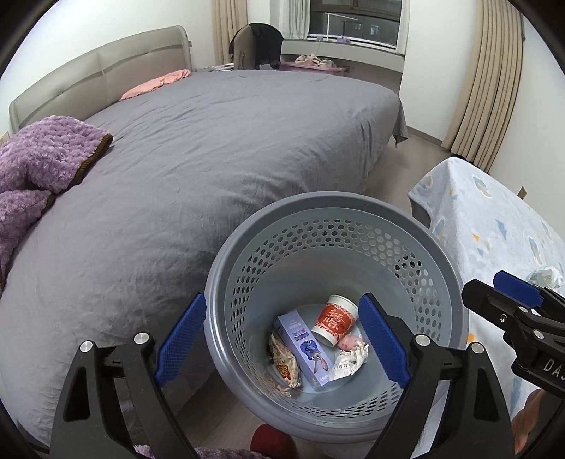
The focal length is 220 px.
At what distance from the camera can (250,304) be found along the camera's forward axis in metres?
0.267

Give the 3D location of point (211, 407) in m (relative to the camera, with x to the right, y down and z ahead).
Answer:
(-0.200, 0.478, 0.439)

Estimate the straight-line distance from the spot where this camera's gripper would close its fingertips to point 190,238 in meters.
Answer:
0.144

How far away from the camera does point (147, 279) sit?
19.1cm

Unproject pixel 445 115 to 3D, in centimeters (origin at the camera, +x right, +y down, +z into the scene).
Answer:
(145.1, -108.2, 129.2)

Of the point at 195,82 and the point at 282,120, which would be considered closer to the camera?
the point at 282,120

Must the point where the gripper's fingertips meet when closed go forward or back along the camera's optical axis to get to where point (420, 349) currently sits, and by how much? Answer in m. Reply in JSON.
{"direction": "back", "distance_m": 0.070}

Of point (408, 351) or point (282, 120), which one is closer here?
point (408, 351)

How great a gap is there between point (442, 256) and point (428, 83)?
2.005 m

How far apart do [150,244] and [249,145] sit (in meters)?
0.223

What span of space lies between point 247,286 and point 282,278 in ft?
0.265

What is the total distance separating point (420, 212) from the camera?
1.870 ft

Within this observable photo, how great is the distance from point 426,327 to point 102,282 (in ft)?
1.223

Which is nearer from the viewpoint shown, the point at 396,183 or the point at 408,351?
the point at 408,351

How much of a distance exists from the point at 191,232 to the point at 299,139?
253 mm

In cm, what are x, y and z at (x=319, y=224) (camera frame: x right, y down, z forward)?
(4.7, -1.6, 28.4)

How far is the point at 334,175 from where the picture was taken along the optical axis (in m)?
0.448

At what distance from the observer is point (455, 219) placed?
0.273 m

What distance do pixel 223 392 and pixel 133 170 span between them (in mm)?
592

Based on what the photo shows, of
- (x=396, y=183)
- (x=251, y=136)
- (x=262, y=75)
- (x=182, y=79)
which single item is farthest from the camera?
(x=182, y=79)

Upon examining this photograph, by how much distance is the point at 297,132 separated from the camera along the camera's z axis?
1.238 feet

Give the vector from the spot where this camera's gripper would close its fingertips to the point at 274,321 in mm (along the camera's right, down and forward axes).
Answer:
(-15, 120, 243)

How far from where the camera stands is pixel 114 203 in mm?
239

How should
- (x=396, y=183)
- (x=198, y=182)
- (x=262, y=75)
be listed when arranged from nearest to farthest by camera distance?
(x=198, y=182) < (x=262, y=75) < (x=396, y=183)

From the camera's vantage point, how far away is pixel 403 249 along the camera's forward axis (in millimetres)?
253

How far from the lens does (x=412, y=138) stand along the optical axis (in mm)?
1566

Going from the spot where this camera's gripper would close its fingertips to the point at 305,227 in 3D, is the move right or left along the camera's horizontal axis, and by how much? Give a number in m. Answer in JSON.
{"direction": "right", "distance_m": 0.030}
